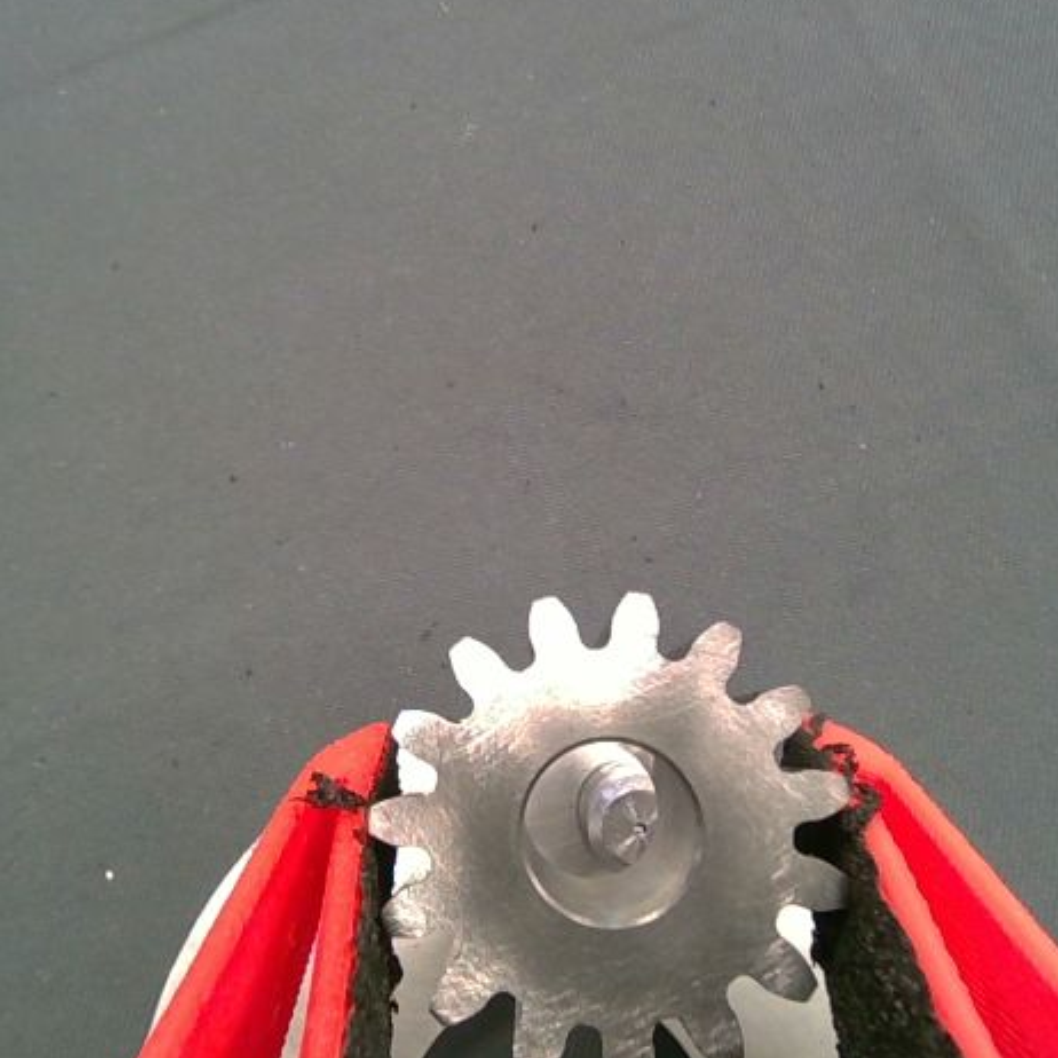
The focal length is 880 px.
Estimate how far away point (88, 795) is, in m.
0.15
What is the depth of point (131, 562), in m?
0.16
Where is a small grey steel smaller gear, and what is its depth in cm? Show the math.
Location: (603, 820)
Edges: (599, 1030), (619, 605)
Span in pixels = √((619 - 599)² + (1030 - 605)²) = 425 px
Physical span ≈ 3.5 cm
Depth = focal length × physical span / span in pixels = 880 × 3.5 / 425 = 7.2 cm
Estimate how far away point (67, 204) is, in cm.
17.6
